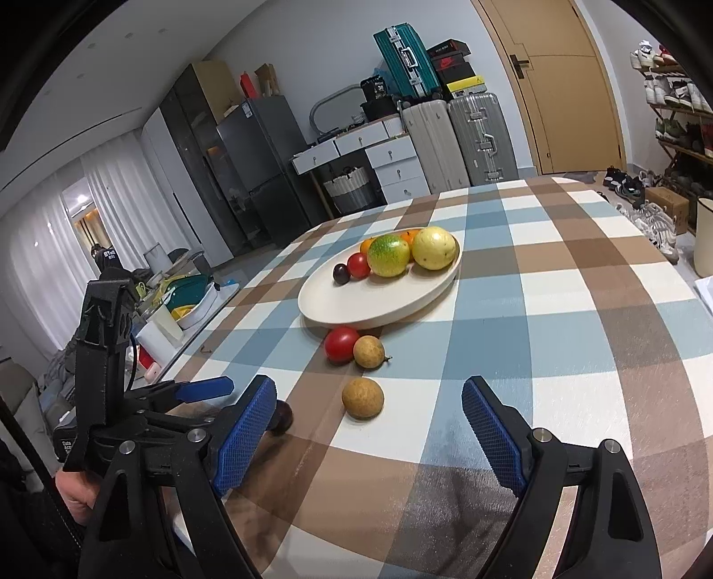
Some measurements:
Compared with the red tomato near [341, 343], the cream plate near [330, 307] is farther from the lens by 86 mm.
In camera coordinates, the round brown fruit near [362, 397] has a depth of 155 mm.
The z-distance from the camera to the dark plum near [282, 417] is 176 mm.
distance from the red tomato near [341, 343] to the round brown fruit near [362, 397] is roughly 61 mm
